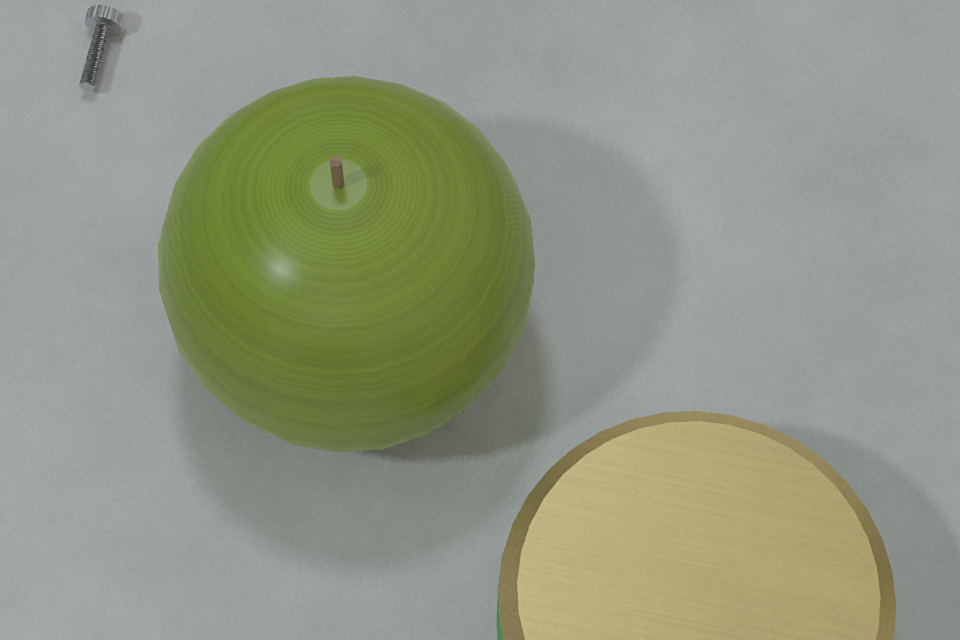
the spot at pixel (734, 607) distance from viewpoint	50 cm
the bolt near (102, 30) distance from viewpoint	59 cm
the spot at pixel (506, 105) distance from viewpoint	59 cm
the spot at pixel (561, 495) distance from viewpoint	51 cm
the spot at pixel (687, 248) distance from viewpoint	57 cm
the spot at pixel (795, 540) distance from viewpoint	51 cm
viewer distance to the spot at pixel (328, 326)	49 cm
